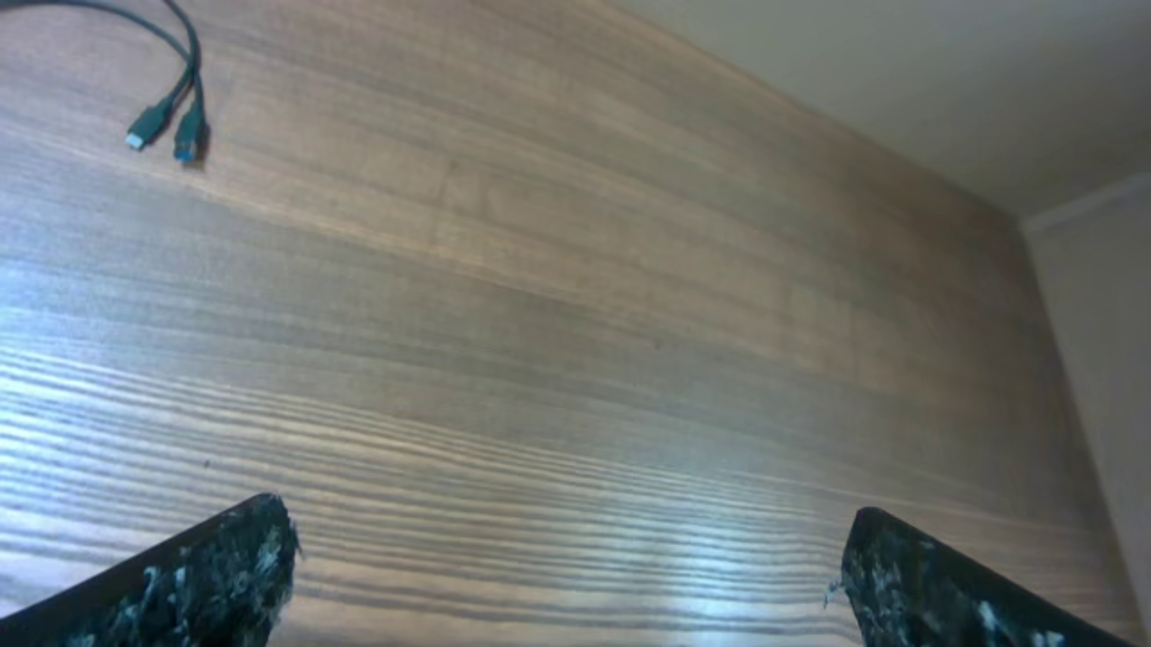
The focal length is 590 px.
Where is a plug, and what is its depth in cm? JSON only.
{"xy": [150, 124], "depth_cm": 37.6}
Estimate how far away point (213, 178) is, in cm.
38.8
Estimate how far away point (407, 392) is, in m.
0.40
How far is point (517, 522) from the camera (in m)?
0.41
